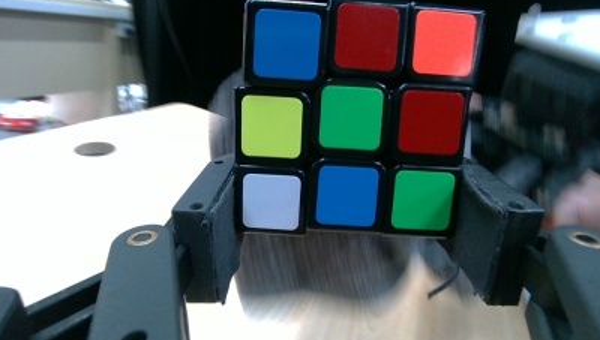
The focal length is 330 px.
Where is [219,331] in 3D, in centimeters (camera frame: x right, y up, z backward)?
(-5.4, -11.0, -22.0)

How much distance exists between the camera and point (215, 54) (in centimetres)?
142.7

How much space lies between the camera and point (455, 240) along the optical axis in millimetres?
86

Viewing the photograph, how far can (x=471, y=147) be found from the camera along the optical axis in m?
0.20

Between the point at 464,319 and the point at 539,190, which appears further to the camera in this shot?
the point at 464,319

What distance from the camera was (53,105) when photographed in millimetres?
1792

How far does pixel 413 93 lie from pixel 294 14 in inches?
1.35

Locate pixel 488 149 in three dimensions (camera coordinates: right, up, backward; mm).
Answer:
(112, 12, -190)

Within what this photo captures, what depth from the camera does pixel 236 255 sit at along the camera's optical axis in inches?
3.58

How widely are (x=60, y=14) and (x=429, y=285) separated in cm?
173.6

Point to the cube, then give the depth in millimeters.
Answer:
[351,116], 82 millimeters

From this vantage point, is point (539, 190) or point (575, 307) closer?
point (575, 307)

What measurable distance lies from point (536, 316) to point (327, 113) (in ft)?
0.20

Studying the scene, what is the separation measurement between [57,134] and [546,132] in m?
0.53

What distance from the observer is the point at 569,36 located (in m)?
0.16

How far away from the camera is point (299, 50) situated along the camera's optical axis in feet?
0.26

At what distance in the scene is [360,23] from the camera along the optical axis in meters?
0.08

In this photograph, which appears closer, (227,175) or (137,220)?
(227,175)
